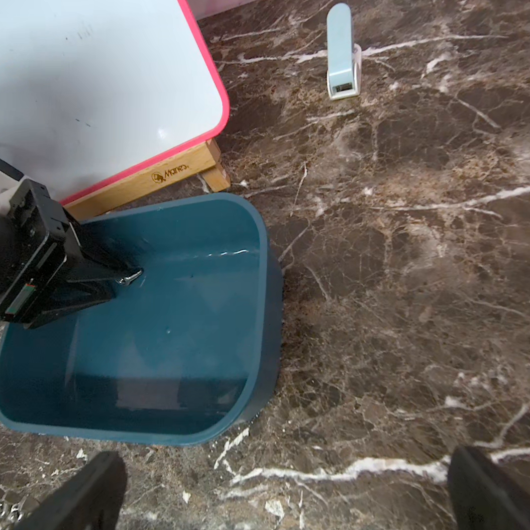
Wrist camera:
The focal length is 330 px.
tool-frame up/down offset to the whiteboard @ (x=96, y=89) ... Up by 9.7 cm.
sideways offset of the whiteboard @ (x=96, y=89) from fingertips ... Left by 15.6 cm.
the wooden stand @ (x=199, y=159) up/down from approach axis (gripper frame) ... Up by 4.5 cm.
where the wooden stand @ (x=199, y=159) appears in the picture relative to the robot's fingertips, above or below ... Above.
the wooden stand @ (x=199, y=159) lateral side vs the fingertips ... Left.
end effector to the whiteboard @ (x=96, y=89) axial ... 25.1 cm.
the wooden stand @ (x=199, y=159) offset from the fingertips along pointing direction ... 24.4 cm.
